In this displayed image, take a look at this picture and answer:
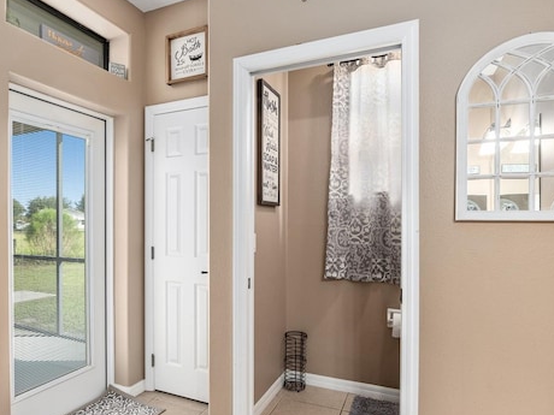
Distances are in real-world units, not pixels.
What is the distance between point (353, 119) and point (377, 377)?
194 cm

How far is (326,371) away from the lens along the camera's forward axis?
291cm

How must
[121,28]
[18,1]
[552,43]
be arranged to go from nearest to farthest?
[552,43] → [18,1] → [121,28]

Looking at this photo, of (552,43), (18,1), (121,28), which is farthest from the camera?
(121,28)

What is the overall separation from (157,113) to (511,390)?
267 centimetres

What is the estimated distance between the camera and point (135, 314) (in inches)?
105

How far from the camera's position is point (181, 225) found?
8.80 feet

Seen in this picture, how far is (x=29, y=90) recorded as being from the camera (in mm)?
2062

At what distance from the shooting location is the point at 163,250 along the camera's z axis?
273 cm

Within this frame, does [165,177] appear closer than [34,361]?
No

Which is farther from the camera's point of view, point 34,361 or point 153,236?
point 153,236

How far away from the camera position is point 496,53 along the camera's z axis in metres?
1.63

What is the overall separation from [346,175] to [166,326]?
1.78 meters

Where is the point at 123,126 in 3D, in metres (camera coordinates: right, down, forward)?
(-1.14, -0.60, 2.66)

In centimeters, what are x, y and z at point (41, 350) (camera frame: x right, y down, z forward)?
(-150, 91, 217)

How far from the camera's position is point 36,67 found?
200 centimetres

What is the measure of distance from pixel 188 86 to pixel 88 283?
1.61 metres

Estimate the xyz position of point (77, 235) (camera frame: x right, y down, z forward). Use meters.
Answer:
(-1.39, 0.19, 2.44)

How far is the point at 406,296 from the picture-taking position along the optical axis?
1.72 meters

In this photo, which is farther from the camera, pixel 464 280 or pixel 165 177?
pixel 165 177

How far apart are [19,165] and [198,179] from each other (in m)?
1.11

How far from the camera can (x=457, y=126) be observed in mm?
1667

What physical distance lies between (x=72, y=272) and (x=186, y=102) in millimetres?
1446
